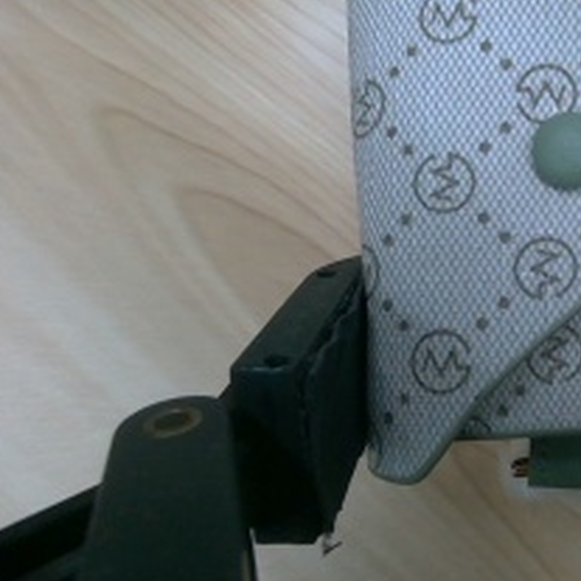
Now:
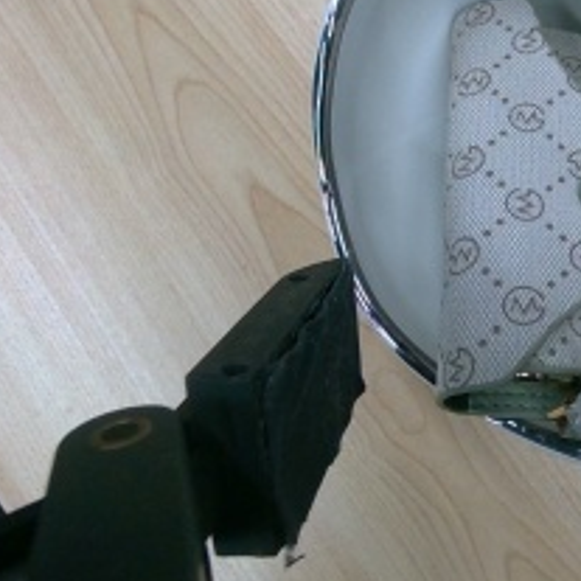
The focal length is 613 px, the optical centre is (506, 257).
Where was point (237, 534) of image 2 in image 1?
on the gripper
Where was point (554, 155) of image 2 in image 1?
moved
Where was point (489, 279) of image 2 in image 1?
moved
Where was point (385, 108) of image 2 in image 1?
out of view
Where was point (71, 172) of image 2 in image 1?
out of view
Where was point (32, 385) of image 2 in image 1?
out of view
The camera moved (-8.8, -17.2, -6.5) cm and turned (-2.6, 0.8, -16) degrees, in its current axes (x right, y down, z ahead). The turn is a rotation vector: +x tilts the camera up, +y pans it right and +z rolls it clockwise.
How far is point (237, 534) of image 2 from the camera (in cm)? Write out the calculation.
In image 1: it moves with the camera, so can't triangulate
Estimated depth ≈ 6.8 cm
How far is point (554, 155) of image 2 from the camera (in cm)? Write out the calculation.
In image 1: it moved, so can't triangulate
Estimated depth ≈ 14.0 cm
